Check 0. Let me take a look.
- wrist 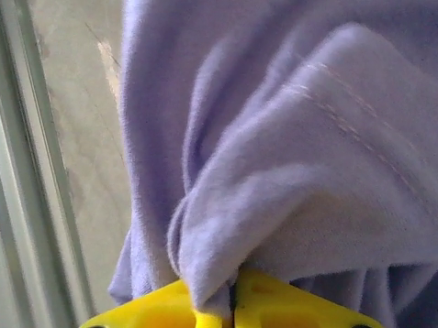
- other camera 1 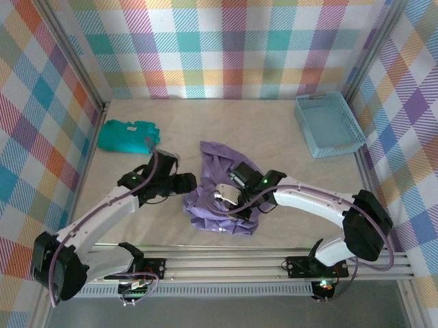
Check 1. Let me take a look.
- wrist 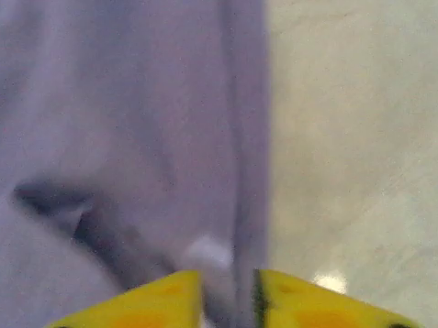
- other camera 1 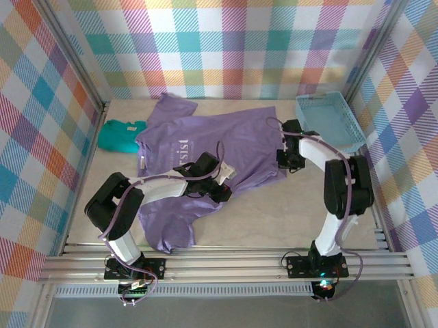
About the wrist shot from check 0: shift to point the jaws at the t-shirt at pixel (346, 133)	right by 2.1 centimetres, up by 4.7 centimetres
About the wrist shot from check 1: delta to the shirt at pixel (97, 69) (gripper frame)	left by 4.0 centimetres, up by 4.7 centimetres, forward by 4.3 centimetres
